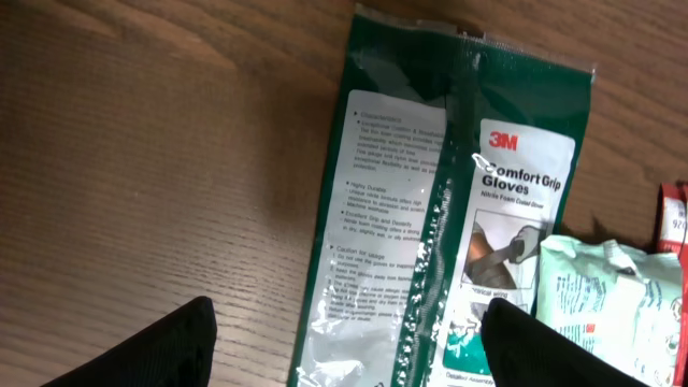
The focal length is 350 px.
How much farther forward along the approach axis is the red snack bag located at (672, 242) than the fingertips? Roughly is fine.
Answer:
Around 100mm.
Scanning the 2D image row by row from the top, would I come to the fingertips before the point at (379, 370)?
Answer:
Yes.
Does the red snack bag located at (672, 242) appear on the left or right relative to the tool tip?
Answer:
Right.
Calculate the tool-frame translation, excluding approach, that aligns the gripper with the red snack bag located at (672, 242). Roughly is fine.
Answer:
Right 192mm, then down 42mm.
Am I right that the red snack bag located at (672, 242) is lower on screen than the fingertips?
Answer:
No.
